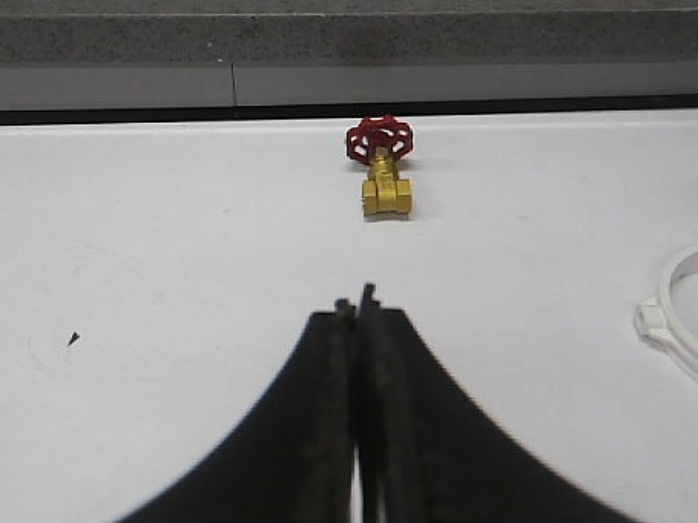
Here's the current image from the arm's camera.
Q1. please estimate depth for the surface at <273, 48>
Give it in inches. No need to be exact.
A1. 22

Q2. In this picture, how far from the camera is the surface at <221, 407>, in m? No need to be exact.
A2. 0.42

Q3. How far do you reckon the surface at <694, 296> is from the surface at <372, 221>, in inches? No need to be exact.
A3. 8

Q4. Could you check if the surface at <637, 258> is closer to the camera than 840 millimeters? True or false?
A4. True

